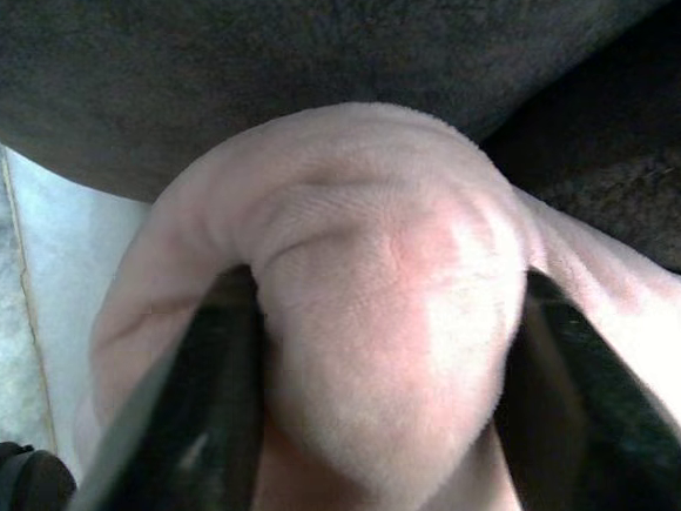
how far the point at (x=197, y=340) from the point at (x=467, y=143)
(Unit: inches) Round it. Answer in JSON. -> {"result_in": 2}
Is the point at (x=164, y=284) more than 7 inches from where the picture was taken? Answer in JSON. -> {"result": false}
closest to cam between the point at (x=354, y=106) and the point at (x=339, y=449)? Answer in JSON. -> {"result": "point at (x=339, y=449)"}
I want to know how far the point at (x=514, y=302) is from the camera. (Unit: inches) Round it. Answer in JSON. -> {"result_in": 3}
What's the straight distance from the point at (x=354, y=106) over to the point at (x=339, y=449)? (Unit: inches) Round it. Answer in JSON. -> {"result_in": 2}
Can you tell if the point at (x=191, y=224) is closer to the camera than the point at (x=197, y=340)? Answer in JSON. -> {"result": false}
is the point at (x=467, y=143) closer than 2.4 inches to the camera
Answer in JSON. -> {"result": false}
